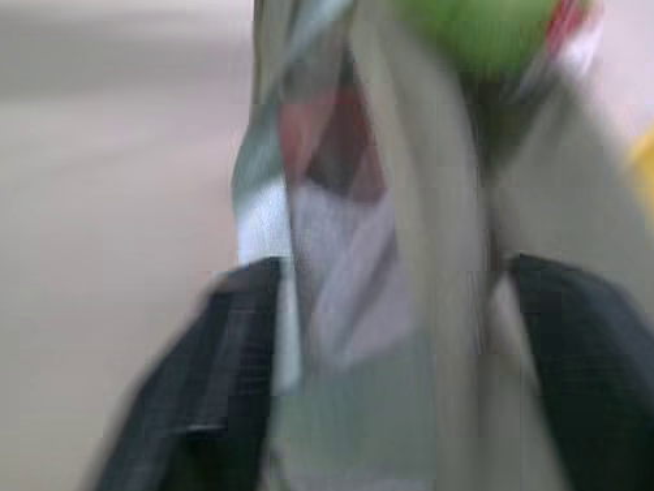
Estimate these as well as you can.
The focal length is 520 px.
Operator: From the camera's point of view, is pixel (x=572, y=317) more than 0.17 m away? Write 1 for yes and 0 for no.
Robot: 0
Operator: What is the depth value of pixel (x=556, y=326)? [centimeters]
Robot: 8.0 cm
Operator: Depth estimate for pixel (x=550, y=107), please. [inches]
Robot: 4.6 in
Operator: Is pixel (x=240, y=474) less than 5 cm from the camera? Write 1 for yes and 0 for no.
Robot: 0
